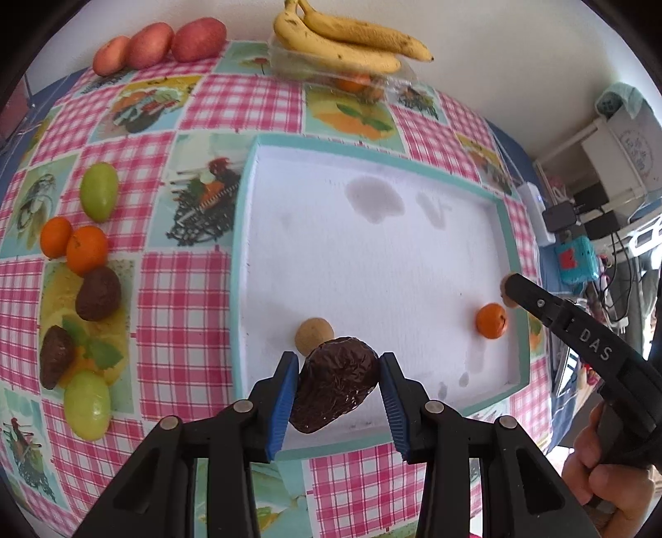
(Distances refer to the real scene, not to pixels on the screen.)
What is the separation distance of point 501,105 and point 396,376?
611 mm

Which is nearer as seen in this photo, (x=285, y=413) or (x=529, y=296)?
(x=285, y=413)

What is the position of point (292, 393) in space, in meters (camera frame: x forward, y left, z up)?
(0.099, 0.018, -0.042)

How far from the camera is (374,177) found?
0.23 meters

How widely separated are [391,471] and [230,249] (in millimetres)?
222

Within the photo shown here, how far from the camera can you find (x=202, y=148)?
17.8 centimetres

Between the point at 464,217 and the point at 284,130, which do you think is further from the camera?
the point at 464,217

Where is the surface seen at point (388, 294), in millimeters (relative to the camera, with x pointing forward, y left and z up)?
(204, -44, -3)

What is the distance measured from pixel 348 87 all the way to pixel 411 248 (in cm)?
22.6

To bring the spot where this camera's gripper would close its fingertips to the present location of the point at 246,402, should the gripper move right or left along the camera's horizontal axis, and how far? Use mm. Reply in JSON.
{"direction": "left", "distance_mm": 29}

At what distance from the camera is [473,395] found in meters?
0.22

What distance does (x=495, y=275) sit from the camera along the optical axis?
25.9 cm

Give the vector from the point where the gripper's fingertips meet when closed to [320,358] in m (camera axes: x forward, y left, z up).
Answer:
(-0.018, 0.006, 0.004)

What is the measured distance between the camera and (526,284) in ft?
0.45

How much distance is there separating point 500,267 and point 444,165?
0.14 metres

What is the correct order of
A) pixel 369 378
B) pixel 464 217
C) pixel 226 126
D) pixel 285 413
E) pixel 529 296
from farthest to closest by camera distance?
pixel 464 217, pixel 226 126, pixel 529 296, pixel 369 378, pixel 285 413

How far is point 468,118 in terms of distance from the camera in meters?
0.35

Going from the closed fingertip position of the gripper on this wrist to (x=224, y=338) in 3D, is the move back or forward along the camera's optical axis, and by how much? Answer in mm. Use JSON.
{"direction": "forward", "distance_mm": 30}

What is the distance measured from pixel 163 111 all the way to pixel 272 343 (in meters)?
0.26

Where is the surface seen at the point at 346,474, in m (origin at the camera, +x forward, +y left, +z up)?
(0.162, -0.009, -0.145)

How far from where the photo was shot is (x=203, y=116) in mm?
181

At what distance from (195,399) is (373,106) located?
1.183ft

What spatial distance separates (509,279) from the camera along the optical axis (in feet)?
0.50

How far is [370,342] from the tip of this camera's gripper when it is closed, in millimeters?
66

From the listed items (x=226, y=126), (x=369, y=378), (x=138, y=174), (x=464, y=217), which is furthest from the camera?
(x=464, y=217)

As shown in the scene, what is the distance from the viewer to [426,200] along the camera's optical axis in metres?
0.24

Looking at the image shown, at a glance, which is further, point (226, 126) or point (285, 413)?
point (226, 126)
